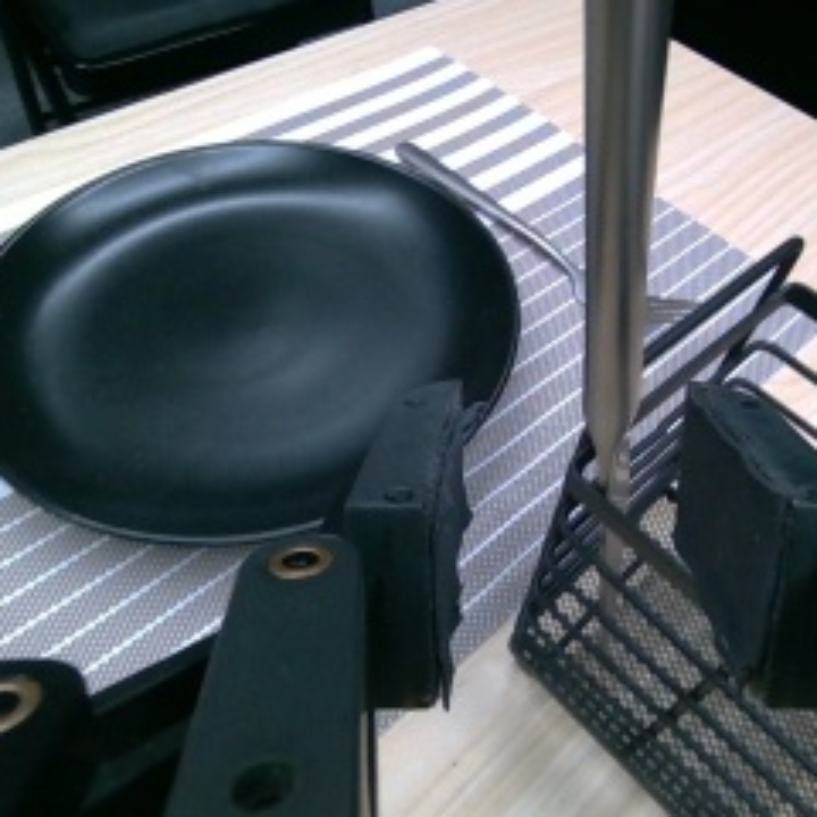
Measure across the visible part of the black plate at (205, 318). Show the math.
Physical size: about 20.3 cm
Opposite edges: (13, 481), (433, 191)
Size in the image = sqrt((433 - 13)^2 + (481 - 191)^2) = 510 px
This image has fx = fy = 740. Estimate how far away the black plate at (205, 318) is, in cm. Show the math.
Depth = focal length * physical size / size in the image = 740 * 20.3 / 510 = 29.5 cm
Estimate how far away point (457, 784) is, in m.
0.221
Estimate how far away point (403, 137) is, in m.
0.405
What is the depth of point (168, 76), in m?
0.883
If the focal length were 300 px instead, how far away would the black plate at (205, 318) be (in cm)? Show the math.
Depth = focal length * physical size / size in the image = 300 * 20.3 / 510 = 11.9 cm
